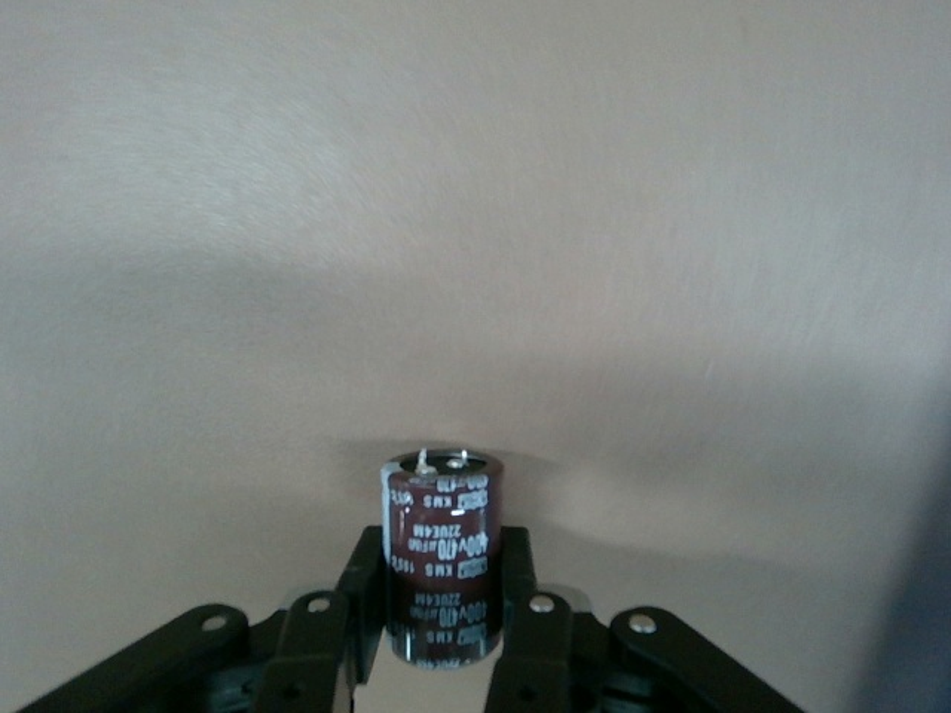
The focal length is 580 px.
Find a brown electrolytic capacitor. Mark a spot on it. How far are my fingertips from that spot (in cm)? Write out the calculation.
Where the fingertips would meet: pixel (444, 580), depth ≈ 16.4 cm
Brown electrolytic capacitor: pixel (443, 528), depth ≈ 12.8 cm
Forward = object depth - fingertip depth = 12.8 - 16.4 = -3.6 cm
Right of the fingertips ≈ 0.2 cm
Down from the fingertips ≈ -2.6 cm
Straight-line distance = √(forward² + right² + down²) = √((-3.6)² + 0.2² + (-2.6)²) = 4.4 cm
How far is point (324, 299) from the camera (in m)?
0.163
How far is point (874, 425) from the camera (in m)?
0.160
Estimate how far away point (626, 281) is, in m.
0.158
